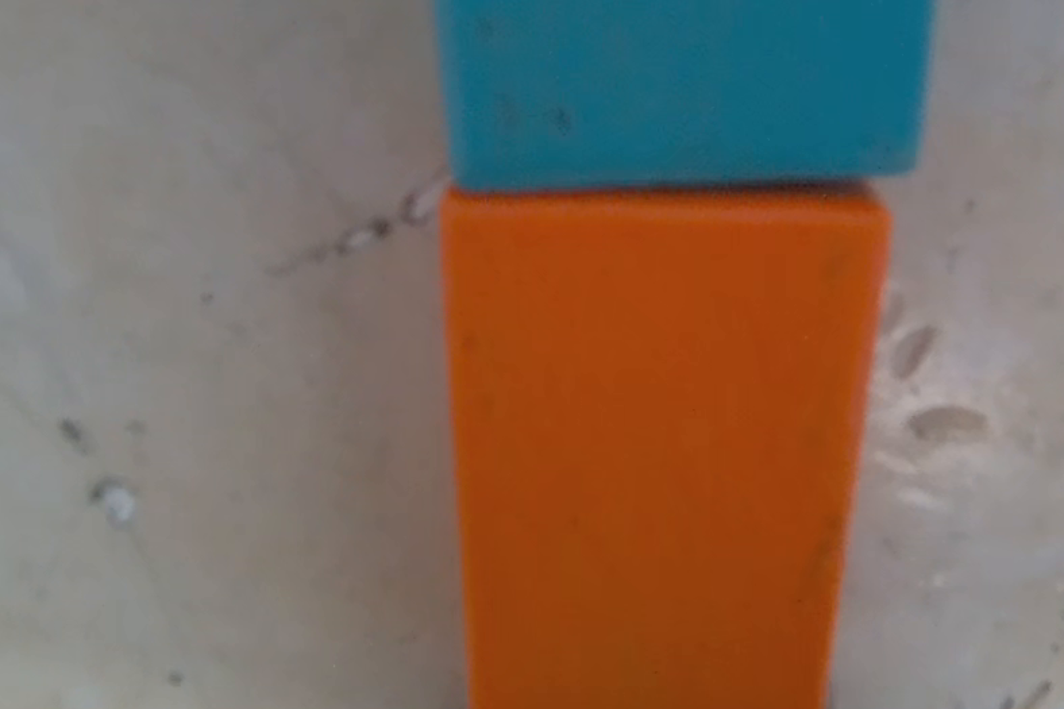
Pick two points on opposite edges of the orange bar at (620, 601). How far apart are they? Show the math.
True size ≈ 2.8 cm
Endpoints: (466, 604), (836, 598)
Size in pixels = √((836 − 466)² + (604 − 598)²) = 370 px
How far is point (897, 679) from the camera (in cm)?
8.8
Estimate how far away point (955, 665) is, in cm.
8.7
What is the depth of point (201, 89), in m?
0.064
